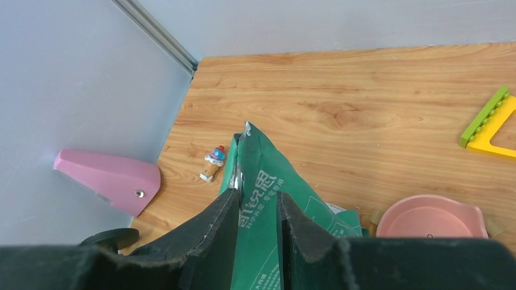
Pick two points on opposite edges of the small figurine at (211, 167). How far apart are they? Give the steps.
True span ≈ 7.6 cm
Edge pixels: (208, 181), (218, 146)
Span in pixels = √((218 − 208)² + (181 − 146)²) = 36 px
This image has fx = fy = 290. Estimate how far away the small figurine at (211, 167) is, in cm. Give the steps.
Depth = focal length × true span / span in pixels = 290 × 7.6 / 36 = 61.2 cm
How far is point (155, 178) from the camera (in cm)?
66.8
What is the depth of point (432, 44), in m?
0.52
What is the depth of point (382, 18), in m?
0.50
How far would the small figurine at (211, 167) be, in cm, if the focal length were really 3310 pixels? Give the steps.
Depth = focal length × true span / span in pixels = 3310 × 7.6 / 36 = 698.8 cm
